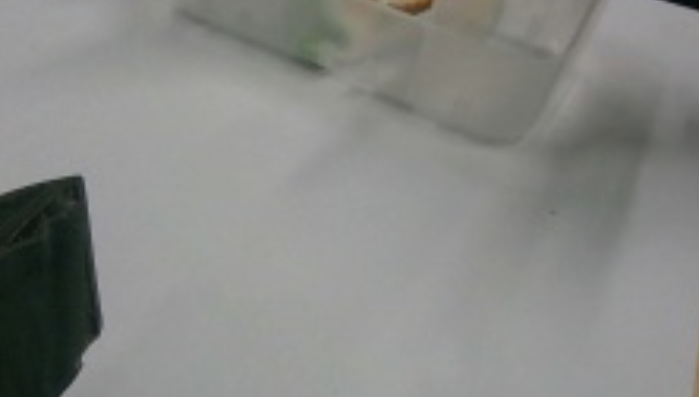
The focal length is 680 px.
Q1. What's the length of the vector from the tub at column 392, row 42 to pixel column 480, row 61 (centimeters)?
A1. about 4 cm

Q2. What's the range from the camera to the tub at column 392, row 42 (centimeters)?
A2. about 31 cm

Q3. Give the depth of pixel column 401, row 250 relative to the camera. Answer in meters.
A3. about 0.26 m

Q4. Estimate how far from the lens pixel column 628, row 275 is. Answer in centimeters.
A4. about 27 cm

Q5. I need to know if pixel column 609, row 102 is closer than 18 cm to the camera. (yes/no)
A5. no

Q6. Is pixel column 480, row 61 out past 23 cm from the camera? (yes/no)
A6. yes

